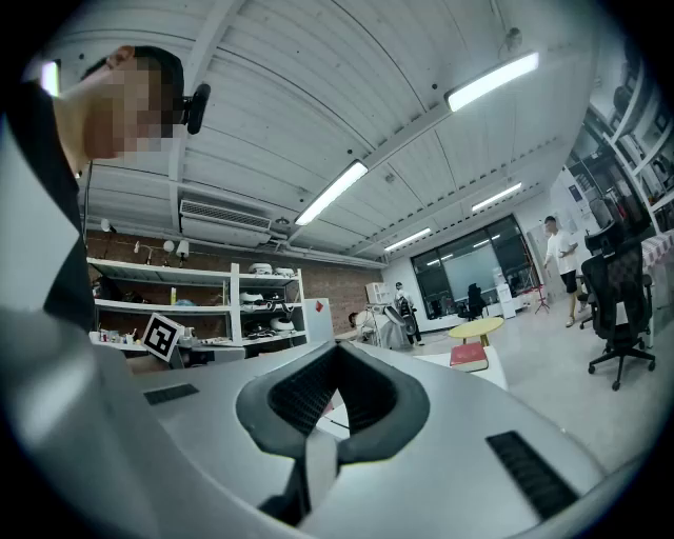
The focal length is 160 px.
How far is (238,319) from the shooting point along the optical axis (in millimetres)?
1737

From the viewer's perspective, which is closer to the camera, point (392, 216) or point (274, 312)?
point (274, 312)

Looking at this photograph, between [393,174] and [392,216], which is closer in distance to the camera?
[393,174]

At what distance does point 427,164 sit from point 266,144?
2189mm

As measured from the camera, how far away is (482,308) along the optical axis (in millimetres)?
3284

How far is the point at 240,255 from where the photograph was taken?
8.823 ft

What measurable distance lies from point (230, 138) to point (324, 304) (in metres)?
2.691

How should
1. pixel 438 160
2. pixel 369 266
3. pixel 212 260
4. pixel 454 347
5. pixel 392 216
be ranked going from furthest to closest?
pixel 369 266 > pixel 392 216 > pixel 212 260 > pixel 438 160 > pixel 454 347

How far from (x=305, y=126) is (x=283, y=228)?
200.6 cm

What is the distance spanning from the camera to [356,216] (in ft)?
10.196

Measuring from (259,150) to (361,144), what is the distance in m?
1.173

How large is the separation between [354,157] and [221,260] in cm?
263.2

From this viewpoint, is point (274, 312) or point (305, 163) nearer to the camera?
point (305, 163)

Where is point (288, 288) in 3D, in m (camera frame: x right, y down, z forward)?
(-0.983, 0.474, 3.039)

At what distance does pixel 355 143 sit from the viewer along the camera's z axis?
159.4cm

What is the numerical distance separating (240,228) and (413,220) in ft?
11.085

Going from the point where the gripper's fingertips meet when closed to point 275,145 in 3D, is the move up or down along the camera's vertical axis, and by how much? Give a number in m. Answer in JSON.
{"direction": "up", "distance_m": 1.358}

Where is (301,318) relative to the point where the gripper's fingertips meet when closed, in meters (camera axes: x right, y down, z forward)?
(-0.563, 0.789, 2.293)

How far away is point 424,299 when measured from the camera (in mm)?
4901

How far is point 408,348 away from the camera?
362.1 cm

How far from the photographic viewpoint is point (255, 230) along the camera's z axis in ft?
7.779

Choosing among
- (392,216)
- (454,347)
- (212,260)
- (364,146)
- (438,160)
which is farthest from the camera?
(392,216)

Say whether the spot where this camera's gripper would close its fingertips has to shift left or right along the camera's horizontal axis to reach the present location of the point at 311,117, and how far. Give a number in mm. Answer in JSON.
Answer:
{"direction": "left", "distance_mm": 256}

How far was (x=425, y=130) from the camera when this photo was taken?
1.212m

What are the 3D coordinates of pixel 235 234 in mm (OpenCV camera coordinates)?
(-1606, -480, 2226)

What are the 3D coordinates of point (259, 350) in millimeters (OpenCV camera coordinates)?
(-1253, 1364, 2226)

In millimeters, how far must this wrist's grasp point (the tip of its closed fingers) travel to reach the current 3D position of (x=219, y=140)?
2109
